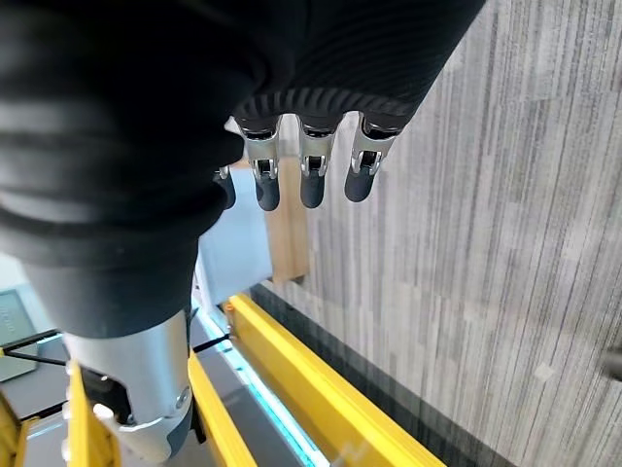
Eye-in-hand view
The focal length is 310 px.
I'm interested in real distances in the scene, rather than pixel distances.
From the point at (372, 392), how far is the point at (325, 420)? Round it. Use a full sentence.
The direct distance between the point at (372, 392) and the point at (325, 420) works out to 7 inches.

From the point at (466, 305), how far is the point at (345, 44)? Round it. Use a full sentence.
The direct distance between the point at (466, 305) and the point at (345, 44) works out to 27 inches.

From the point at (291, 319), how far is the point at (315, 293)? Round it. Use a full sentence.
The direct distance between the point at (291, 319) and the point at (315, 293) works out to 11 inches.

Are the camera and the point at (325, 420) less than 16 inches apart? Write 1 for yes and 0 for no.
0

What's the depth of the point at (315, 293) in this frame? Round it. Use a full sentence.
The distance between the lens and the point at (315, 293) is 43 inches.

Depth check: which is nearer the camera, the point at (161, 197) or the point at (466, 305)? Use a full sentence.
From the camera's viewpoint, the closer of the point at (161, 197) and the point at (466, 305) is the point at (161, 197).

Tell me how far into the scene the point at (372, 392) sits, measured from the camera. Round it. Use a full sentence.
As far as I can tell, the point at (372, 392) is 39 inches from the camera.

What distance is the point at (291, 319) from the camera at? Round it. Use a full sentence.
The camera sees the point at (291, 319) at a depth of 51 inches.

